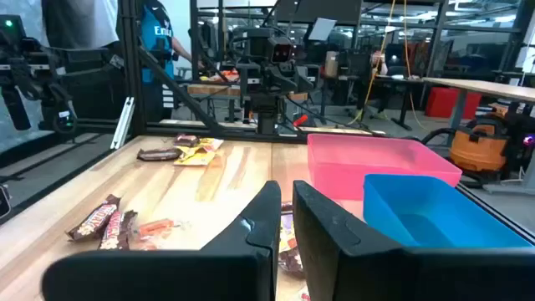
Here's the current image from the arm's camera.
Operator: Gripper needs to go left or right to reach the blue bin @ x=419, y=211?
Robot: right
Operator: What's the along-axis gap between the gripper tips and the blue bin, in cm? Number only.
Robot: 28.5
Operator: From the camera's perspective on the wrist, up or down to point at the blue bin?
Robot: down
